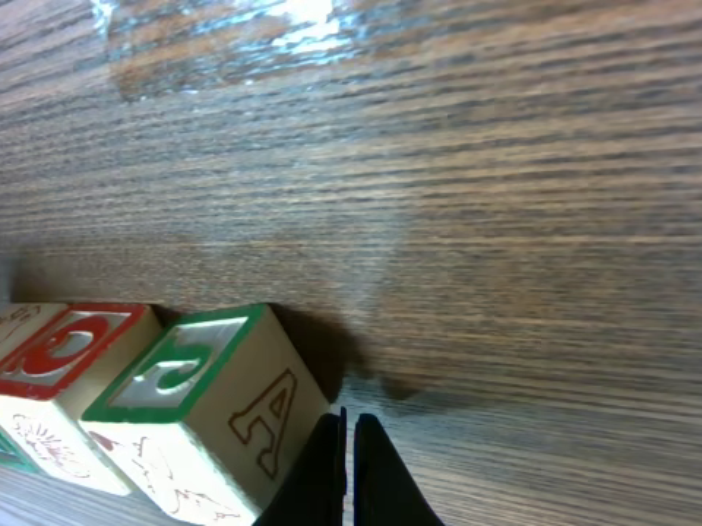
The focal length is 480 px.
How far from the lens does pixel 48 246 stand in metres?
0.109

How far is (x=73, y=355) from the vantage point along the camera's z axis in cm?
9.8

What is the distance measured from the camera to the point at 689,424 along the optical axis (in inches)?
2.88

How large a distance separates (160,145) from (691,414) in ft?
0.311

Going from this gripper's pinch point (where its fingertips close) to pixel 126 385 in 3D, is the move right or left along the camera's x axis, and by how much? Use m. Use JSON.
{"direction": "left", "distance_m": 0.041}

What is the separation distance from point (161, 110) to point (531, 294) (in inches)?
2.53

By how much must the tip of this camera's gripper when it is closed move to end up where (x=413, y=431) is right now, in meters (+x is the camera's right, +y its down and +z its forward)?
(0.013, 0.001, 0.004)

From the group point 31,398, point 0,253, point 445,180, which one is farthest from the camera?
point 0,253

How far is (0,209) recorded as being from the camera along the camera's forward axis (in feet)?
0.355

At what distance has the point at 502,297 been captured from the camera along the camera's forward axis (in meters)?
0.072

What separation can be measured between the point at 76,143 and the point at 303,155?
0.047 metres

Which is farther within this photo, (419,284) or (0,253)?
(0,253)

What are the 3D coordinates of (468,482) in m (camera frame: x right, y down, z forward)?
(0.026, 0.048, 0.103)

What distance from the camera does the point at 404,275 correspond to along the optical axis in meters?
0.077

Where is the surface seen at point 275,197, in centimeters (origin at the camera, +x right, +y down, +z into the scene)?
(-1.2, -1.1, 7.7)

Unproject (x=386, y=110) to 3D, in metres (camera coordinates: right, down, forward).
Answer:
(0.005, -0.020, 0.062)

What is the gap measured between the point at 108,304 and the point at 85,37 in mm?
62

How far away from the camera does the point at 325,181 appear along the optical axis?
72mm

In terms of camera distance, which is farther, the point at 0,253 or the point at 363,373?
the point at 0,253

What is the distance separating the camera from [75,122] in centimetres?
8.4

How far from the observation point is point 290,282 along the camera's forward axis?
8.7cm

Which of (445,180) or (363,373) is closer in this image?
(445,180)

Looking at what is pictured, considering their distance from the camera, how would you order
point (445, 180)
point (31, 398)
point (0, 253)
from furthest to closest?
point (0, 253)
point (31, 398)
point (445, 180)

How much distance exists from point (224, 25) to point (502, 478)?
0.097 metres

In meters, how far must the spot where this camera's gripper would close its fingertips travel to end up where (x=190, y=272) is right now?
0.046

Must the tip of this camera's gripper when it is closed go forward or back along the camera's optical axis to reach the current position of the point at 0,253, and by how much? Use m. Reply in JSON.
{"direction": "forward", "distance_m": 0.024}
